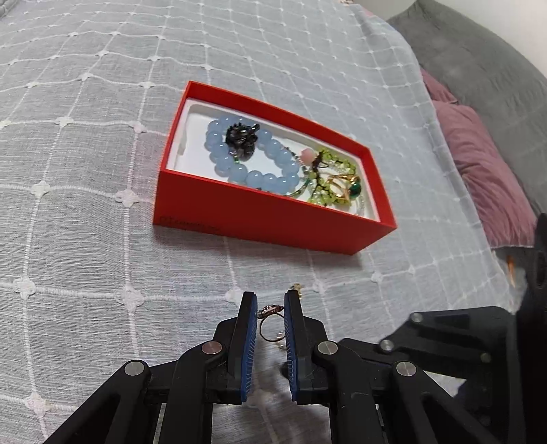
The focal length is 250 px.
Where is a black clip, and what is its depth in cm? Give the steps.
Pixel: (241, 138)
Edges: (225, 136), (255, 143)
Span in pixels = sqrt((255 - 225)**2 + (143 - 136)**2) = 31 px
Actual span ~ 2.1 cm
Depth = focal length * actual span / span in pixels = 250 * 2.1 / 31 = 16.9 cm
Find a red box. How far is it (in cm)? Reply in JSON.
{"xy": [260, 219], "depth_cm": 16.0}
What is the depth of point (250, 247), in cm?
18.3
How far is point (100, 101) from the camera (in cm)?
16.8
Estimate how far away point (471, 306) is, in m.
0.303
